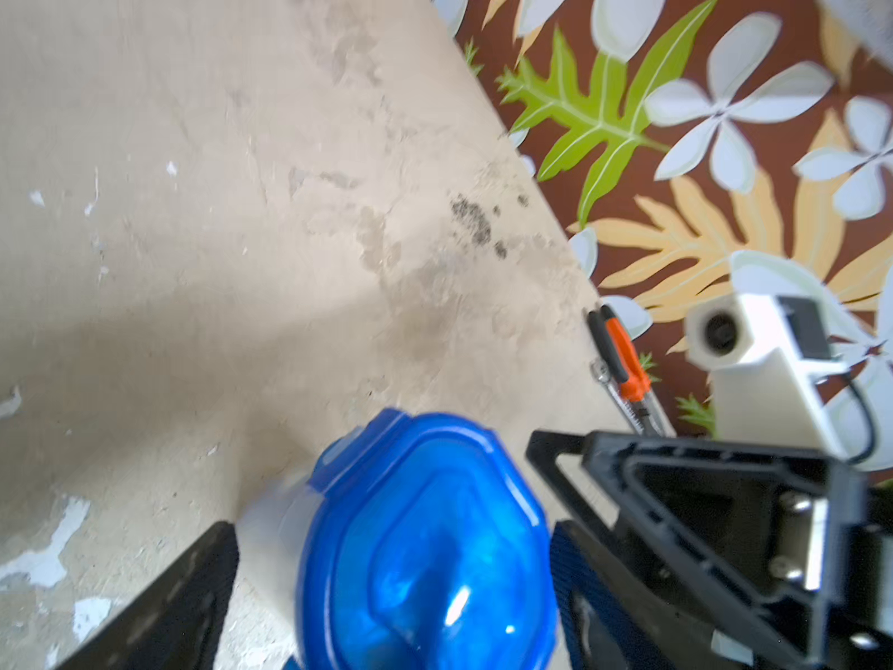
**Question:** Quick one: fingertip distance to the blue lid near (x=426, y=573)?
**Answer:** approx 1.2cm

